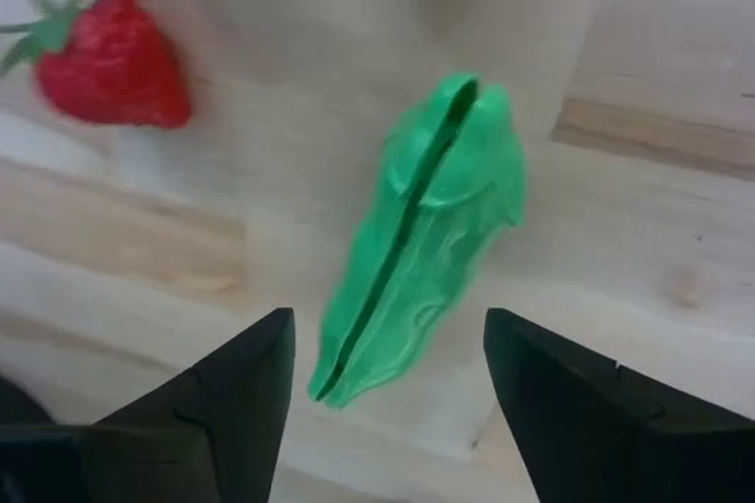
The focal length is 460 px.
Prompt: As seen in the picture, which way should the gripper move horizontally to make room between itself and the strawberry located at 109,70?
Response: Right.

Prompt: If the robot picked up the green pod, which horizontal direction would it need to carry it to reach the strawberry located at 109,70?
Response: Left.

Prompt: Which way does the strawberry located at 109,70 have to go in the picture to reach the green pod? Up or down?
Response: Down.

